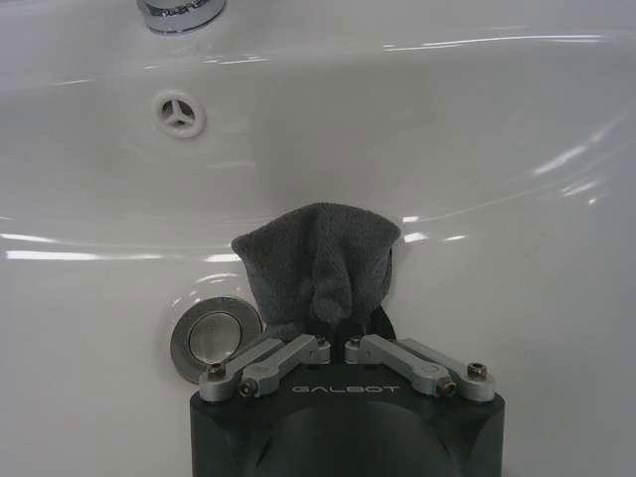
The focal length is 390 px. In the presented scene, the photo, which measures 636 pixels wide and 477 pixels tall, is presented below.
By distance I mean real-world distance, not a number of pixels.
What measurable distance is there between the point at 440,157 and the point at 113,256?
22.3cm

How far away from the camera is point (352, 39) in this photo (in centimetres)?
19.0

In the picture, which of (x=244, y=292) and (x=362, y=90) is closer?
(x=362, y=90)

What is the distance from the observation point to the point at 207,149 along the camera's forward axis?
0.226 meters

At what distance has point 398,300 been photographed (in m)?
0.225

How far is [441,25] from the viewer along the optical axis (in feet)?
0.613

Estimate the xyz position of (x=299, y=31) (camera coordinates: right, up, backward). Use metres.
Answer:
(-0.007, 0.107, -0.196)

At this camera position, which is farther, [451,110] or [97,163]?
[97,163]

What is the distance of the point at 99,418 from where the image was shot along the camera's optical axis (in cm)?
23.0

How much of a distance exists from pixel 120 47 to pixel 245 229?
0.409 ft

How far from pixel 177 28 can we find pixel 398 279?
0.612 feet

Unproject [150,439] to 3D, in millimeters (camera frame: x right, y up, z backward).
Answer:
(-93, -114, -219)

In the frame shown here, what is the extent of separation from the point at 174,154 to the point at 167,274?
84mm

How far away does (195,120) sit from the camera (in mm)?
214

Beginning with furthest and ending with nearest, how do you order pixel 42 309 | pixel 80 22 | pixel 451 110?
pixel 42 309
pixel 80 22
pixel 451 110

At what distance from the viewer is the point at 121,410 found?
230 millimetres

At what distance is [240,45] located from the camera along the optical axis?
0.645ft

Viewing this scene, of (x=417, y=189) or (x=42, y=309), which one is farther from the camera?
(x=42, y=309)

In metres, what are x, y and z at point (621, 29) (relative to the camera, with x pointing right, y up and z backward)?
(0.136, 0.094, -0.170)

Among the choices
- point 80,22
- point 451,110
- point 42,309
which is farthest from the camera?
point 42,309

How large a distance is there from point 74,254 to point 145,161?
10.0 cm

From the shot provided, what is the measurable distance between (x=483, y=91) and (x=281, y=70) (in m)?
0.100

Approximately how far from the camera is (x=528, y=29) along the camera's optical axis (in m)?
0.179
